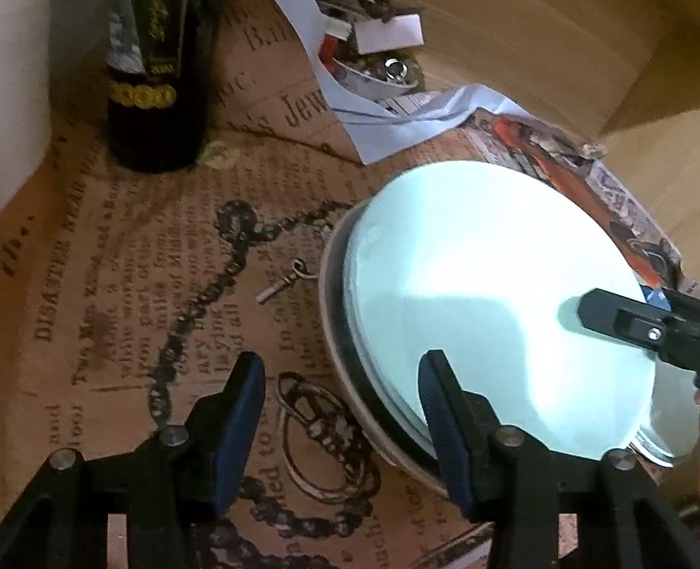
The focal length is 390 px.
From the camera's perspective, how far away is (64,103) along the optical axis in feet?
0.577

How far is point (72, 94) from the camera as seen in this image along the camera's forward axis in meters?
0.182

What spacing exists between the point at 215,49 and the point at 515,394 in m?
0.250

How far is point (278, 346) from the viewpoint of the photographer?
0.170 m

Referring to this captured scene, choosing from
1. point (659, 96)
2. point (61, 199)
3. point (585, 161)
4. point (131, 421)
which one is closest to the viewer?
point (131, 421)

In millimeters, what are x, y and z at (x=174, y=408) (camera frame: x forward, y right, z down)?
(136, -67, 49)

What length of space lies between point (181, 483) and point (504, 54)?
550 mm

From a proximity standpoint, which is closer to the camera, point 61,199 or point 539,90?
point 61,199

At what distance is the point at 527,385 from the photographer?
6.41 inches

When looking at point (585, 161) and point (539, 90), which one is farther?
point (585, 161)

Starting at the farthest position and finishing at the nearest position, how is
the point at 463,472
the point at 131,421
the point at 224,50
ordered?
the point at 224,50
the point at 131,421
the point at 463,472

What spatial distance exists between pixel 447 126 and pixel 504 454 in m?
0.396

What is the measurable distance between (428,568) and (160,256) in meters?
0.192

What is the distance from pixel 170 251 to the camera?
184mm

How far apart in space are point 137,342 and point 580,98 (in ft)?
2.136

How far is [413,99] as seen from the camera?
362mm

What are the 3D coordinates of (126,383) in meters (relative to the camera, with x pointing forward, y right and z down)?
(0.137, -0.090, 0.041)

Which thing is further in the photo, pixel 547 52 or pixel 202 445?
pixel 547 52

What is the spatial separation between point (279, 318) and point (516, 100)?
500mm

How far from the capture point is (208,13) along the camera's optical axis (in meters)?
0.166

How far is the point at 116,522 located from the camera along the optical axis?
0.103 metres

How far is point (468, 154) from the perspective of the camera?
384 mm

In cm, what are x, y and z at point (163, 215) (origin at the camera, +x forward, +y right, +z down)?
(19.6, -10.2, -3.7)
